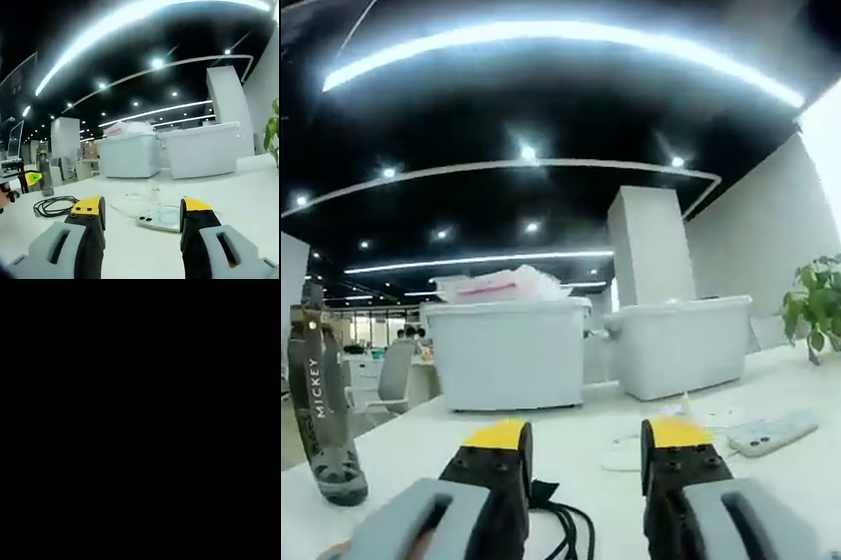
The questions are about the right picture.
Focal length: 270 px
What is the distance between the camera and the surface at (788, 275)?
About 213.3cm from the camera.
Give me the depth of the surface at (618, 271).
About 340.7cm from the camera.
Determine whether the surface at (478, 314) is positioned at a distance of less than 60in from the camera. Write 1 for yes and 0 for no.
1
